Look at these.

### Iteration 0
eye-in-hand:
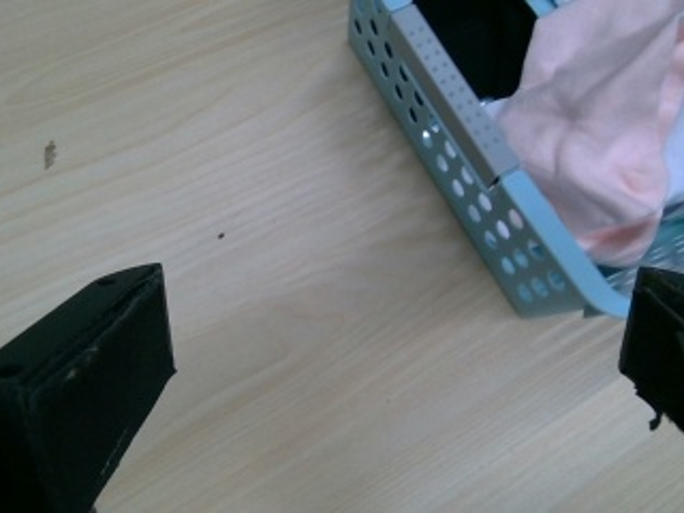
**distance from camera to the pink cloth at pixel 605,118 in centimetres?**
about 21.9 cm

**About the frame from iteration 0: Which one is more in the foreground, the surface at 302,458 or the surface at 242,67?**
the surface at 302,458


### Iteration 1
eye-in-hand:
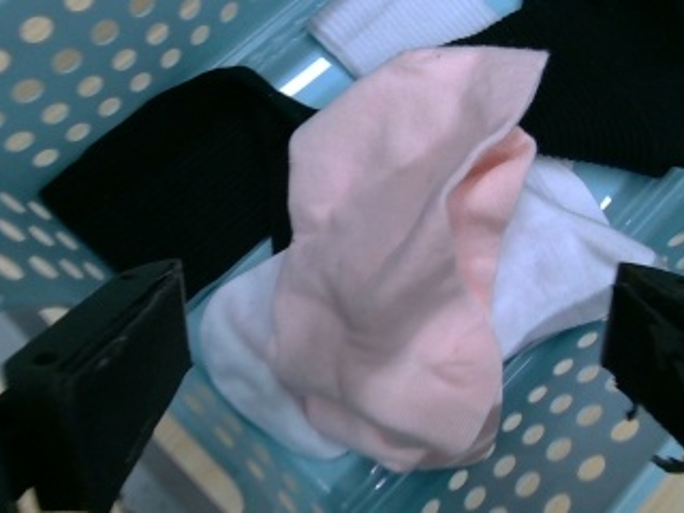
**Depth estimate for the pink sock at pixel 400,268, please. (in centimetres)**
about 14.9 cm

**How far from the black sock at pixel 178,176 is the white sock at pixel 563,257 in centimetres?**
about 15.4 cm


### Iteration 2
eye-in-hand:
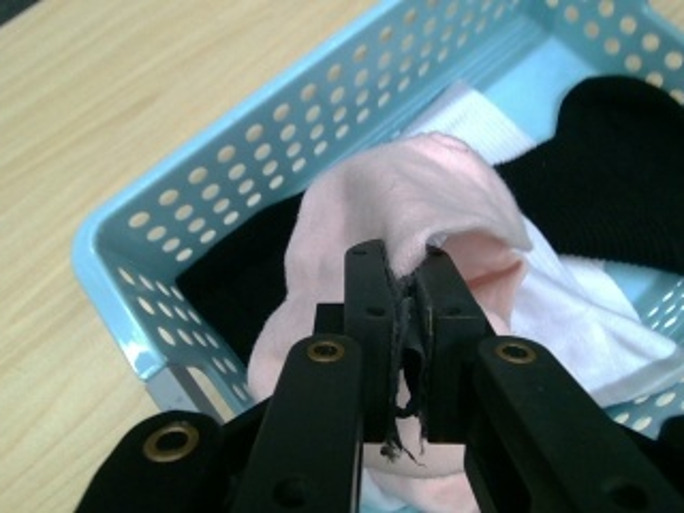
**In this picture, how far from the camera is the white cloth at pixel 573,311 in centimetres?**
about 20.2 cm

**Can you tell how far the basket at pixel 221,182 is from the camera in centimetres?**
about 21.1 cm

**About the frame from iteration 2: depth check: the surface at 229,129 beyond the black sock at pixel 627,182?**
nope

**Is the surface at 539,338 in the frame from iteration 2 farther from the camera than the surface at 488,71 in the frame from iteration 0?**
nope

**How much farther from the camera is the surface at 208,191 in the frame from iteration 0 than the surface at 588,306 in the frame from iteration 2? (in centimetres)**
4.4 cm

